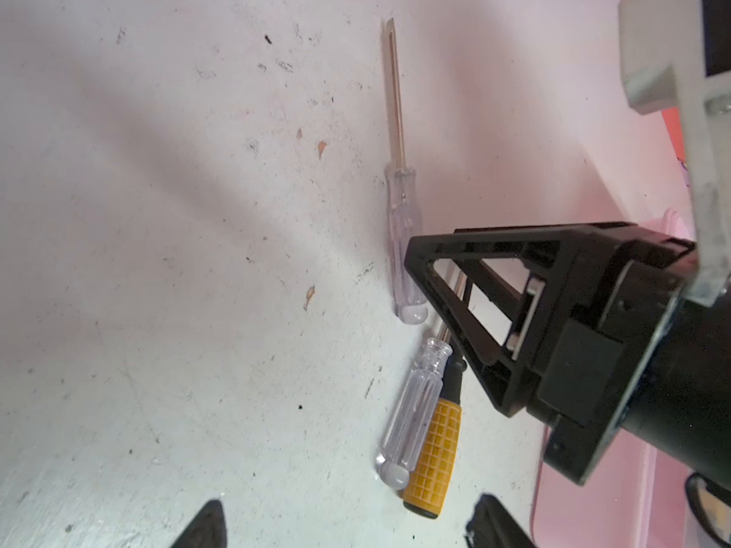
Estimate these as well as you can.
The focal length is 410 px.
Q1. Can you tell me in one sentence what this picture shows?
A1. Several screwdrivers lie on a scuffed white surface beneath a black mechanical gripper, with a pink container off to the side.

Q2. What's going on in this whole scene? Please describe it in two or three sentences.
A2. A worn white surface with small marks and specks fills most of the view, and a few screwdrivers are lying on it. A black mechanical gripper with an open, triangular frame reaches in from the right, partly covering them. Behind it on the right is a pink plastic container.

Q3. the depth at the point at [319, 119]?
A3. About 191 mm from the camera.

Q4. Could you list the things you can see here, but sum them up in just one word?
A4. Tools

Q5. Work out how far the point at [192, 189] is from the camera's viewpoint.
A5. It's about 151 mm away.

Q6. The yellow-handled screwdriver located at [435, 450] is how far from the camera?
A6. 213 mm from the camera.

